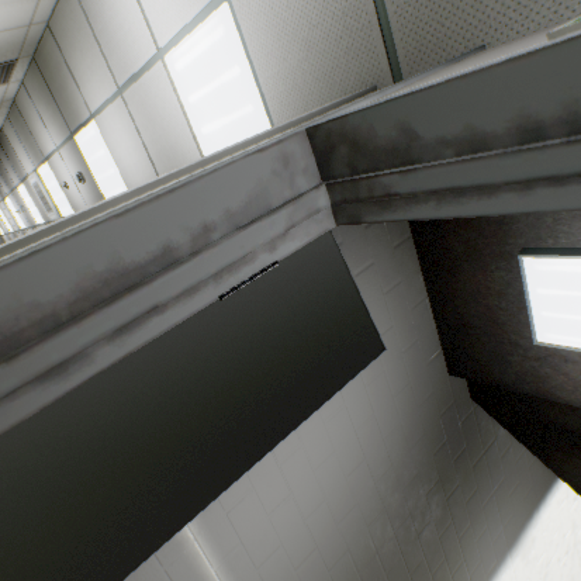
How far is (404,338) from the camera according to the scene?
106 inches

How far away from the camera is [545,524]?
4140 mm

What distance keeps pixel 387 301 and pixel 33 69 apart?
19.0ft

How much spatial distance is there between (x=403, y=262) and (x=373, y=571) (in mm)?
1845

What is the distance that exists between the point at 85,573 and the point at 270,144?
0.94 metres

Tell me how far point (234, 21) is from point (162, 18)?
0.81 metres

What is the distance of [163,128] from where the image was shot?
13.1ft

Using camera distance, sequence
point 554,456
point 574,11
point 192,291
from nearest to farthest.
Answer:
point 192,291 → point 574,11 → point 554,456

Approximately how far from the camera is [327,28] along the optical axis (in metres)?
2.32

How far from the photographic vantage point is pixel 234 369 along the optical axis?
3.26 feet

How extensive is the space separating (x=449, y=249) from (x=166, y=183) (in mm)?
1595

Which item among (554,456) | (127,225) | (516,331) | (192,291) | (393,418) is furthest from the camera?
(554,456)

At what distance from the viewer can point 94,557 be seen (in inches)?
31.6

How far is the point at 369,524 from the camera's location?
8.63 feet

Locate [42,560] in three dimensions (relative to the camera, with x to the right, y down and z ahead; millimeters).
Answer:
(-440, 479, 756)

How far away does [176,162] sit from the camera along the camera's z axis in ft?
13.5

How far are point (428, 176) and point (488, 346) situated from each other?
6.72 feet

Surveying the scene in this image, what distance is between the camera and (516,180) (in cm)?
77

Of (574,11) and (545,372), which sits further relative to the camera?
(545,372)

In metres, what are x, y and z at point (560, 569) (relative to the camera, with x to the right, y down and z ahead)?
(2.56, 2.66, 4.45)

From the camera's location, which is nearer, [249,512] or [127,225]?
[127,225]

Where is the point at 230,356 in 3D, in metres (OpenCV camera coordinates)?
(-0.14, 0.15, 0.99)

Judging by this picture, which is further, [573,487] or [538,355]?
[573,487]
